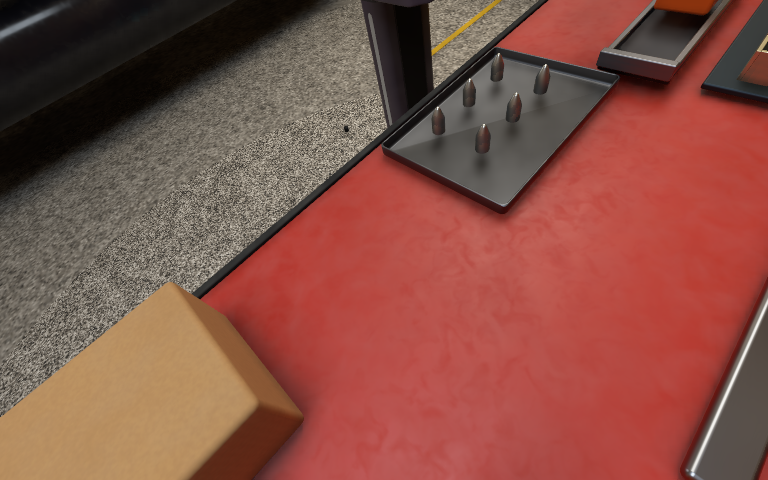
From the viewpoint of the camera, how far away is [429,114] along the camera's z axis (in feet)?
2.35

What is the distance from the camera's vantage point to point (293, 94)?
2.53 m

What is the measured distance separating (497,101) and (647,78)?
0.895ft

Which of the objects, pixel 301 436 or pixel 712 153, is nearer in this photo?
pixel 301 436

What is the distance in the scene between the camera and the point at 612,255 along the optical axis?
473mm

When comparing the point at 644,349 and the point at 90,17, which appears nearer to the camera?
the point at 644,349

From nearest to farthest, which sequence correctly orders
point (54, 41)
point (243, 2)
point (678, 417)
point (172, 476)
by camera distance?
point (172, 476) → point (678, 417) → point (54, 41) → point (243, 2)

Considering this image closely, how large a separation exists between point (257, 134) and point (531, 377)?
7.752 ft

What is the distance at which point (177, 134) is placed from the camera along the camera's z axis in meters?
2.51

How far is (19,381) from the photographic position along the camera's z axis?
1.55 m

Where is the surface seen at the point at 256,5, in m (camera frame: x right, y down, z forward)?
(-1.426, -2.623, 3.730)

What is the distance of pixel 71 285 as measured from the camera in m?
1.83

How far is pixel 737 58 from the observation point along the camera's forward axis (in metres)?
0.62

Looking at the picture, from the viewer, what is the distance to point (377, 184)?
0.64 metres

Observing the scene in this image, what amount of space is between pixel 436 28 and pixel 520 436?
9.923 feet

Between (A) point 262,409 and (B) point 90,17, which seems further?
(B) point 90,17

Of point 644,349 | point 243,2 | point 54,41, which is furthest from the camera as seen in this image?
point 243,2

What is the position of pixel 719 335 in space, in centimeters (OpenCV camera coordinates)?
(39.7, 11.3, 39.5)

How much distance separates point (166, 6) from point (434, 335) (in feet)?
9.06

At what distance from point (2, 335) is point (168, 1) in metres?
2.14

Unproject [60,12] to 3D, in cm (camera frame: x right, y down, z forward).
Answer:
(-178.8, -125.7, 184.3)

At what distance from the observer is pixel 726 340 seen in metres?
0.39

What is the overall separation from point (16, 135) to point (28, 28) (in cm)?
186.3
